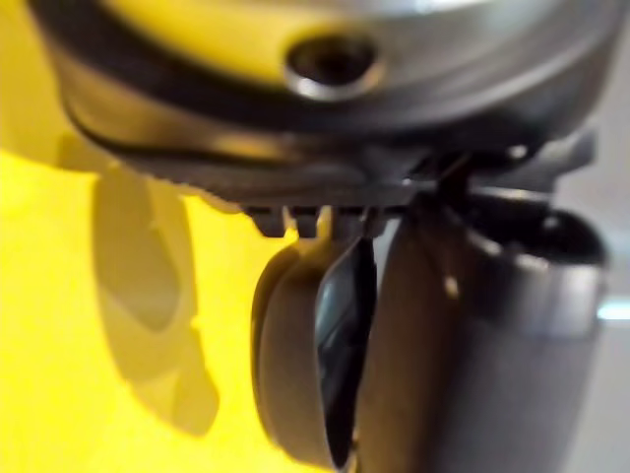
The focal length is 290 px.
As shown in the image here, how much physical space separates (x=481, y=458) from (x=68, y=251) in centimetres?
11.9

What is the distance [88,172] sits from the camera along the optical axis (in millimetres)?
94

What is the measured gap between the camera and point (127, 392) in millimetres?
105

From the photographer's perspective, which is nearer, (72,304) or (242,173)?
(242,173)

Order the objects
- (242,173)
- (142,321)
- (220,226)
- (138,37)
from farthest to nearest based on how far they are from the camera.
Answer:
(220,226) > (142,321) > (242,173) > (138,37)

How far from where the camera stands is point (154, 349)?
0.115 meters

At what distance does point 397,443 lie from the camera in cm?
6.3

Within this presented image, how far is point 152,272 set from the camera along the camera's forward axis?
0.115 m

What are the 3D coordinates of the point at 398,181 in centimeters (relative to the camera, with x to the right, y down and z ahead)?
(1.6, -1.6, 6.5)

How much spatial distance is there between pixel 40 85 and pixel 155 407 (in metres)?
0.114

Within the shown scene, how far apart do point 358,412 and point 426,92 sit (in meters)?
0.076

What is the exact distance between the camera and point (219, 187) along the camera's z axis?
72mm

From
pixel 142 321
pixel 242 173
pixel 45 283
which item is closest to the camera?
pixel 242 173

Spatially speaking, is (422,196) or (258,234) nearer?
(422,196)

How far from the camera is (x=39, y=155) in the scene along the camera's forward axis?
8.1 centimetres

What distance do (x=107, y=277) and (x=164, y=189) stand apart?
4.1 cm

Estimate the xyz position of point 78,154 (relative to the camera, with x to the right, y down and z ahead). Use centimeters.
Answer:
(-7.8, -3.1, 9.1)

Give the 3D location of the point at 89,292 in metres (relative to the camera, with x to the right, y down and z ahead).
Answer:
(-0.077, 0.012, 0.094)

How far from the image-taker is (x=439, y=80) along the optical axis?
0.044 metres

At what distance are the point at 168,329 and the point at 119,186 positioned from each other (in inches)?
2.25

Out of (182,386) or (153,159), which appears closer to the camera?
(153,159)

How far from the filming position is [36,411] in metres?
0.079

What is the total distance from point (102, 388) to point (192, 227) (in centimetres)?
6.8
